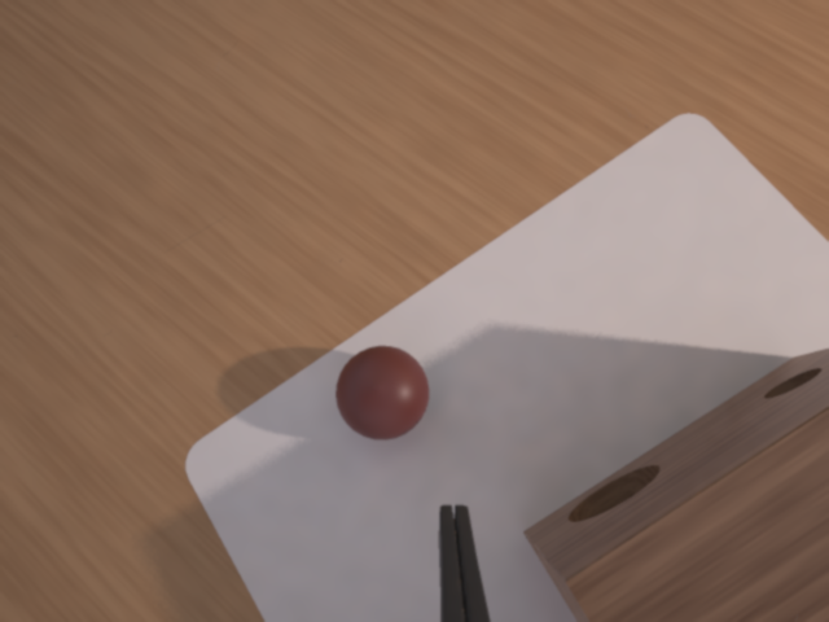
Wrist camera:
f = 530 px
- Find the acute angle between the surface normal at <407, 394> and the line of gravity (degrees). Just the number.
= 38
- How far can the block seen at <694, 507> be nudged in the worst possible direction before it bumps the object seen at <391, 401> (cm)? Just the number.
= 6.0
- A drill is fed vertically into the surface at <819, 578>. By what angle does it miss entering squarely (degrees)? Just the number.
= 0
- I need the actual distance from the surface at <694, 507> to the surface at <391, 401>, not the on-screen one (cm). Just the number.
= 10.2
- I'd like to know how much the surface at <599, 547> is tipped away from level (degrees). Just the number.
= 90
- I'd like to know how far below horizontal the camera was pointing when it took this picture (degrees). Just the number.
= 75
